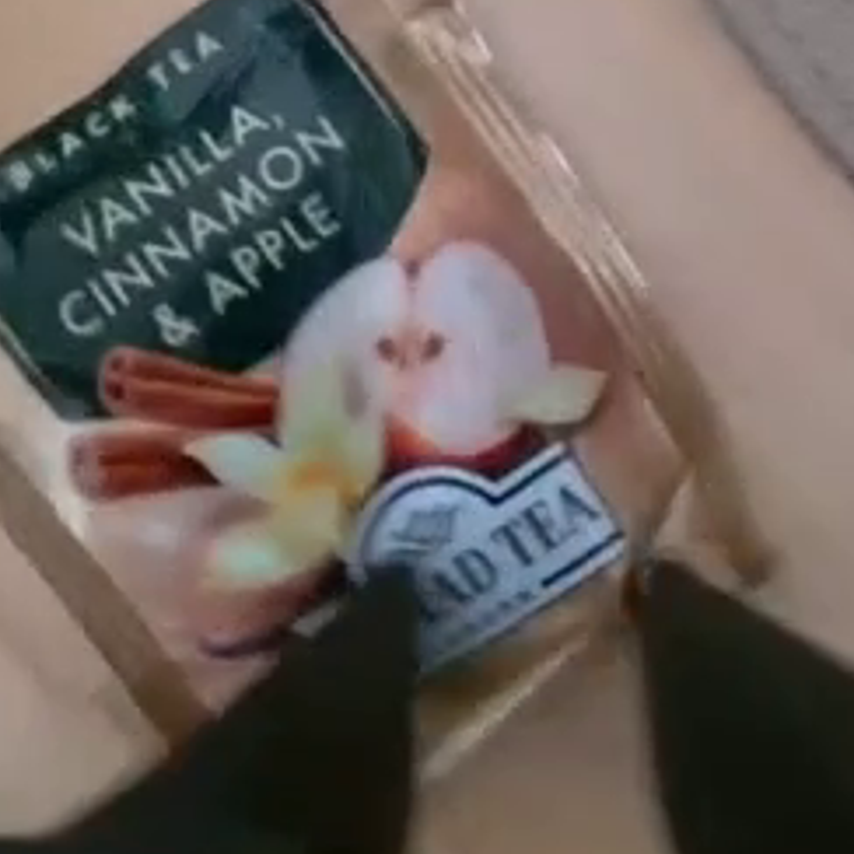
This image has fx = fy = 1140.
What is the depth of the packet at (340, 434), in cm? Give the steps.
Real size ≈ 6.4 cm
Opposite edges: (100, 89), (521, 692)
Size in pixels = √((521 - 100)² + (692 - 89)²) = 735 px
Distance from the camera = focal length × real size / size in pixels = 1140 × 6.4 / 735 = 9.9 cm
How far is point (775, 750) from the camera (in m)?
0.07
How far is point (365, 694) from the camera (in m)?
0.08
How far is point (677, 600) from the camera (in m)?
0.10
